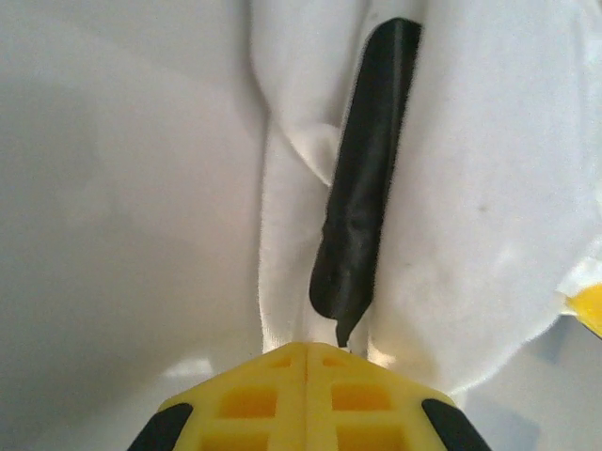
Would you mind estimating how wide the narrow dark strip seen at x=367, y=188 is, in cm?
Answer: 1.4 cm
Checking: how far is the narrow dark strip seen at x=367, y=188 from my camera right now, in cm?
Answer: 8.9 cm
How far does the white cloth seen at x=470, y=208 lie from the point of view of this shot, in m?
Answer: 0.096 m
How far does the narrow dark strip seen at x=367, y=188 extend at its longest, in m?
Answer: 0.074 m
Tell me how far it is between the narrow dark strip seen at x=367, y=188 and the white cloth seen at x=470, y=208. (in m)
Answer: 0.029 m
